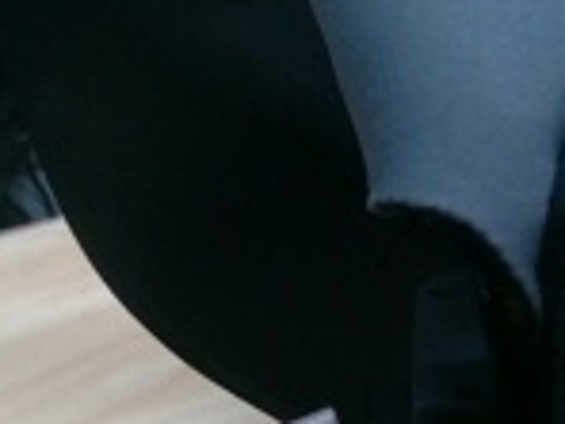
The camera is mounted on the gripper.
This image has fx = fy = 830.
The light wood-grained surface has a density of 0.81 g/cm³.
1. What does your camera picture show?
It shows a blurry close view of a big dark shape between a light wood-look surface and a blue-grey area.
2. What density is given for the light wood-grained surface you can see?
Its density is given as 0.81 g/cm³.
3. Give me the depth of the point at (471, 9). Answer in mm.
80 mm
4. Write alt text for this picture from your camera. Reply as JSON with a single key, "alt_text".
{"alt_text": "Blurry close-up of a large dark shape with a curved edge, beside a light wood-look surface and a blue-grey area"}
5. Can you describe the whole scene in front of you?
A large, nearly black shape with a smooth curved edge fills much of the view. At the lower left is a light surface with a wood-like grain, and at the upper right is a plain blue-grey area. The picture is dim and blurry, so it's hard to tell what the dark shape is.
